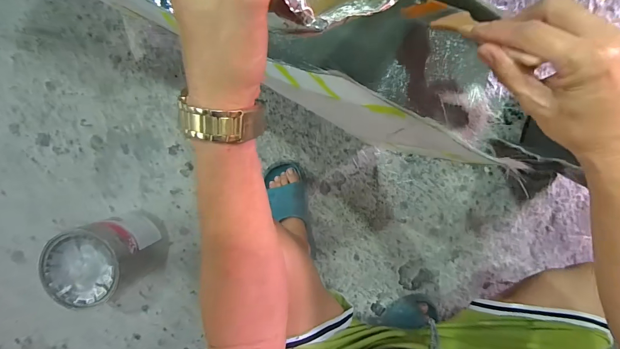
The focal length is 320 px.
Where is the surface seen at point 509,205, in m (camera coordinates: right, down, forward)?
(0.489, 0.076, 0.785)

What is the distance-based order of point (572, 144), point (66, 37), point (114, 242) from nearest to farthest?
point (572, 144), point (114, 242), point (66, 37)

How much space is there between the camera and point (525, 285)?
594 mm

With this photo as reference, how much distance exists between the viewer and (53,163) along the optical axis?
81.4 cm

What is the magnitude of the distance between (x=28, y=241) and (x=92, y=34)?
0.549m

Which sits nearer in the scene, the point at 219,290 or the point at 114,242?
the point at 219,290

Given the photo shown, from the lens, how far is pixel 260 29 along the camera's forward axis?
16.3 centimetres

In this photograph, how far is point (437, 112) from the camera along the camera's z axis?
14.71 inches

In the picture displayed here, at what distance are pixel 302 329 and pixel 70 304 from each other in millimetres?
531

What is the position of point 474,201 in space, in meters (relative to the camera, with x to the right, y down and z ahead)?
(0.406, 0.067, 0.790)

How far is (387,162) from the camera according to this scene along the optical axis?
0.790 m

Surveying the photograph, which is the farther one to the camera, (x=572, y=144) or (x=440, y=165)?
(x=440, y=165)

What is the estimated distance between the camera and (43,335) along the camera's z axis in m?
0.821

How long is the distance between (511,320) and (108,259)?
0.738 meters

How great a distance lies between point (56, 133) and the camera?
2.644 feet

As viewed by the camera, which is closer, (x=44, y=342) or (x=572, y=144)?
(x=572, y=144)

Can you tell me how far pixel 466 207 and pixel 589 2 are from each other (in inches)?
21.33

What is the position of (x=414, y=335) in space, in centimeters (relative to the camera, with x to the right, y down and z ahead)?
(17.4, 27.0, 53.6)

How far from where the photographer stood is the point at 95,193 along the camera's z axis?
822 millimetres

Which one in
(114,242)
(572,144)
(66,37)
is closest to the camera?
(572,144)

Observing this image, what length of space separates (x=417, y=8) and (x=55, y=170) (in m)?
0.917

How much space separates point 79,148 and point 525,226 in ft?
3.717

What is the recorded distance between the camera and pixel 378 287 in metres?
0.809
